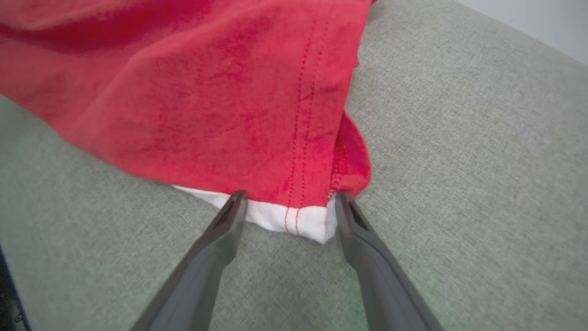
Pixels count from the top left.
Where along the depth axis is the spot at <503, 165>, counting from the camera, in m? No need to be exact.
0.11 meters
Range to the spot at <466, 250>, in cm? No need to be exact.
9 centimeters
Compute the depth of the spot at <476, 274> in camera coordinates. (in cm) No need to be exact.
9 centimeters
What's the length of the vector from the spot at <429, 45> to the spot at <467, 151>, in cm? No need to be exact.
9 centimeters
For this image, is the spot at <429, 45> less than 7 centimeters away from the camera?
no
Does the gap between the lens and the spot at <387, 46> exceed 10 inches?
no
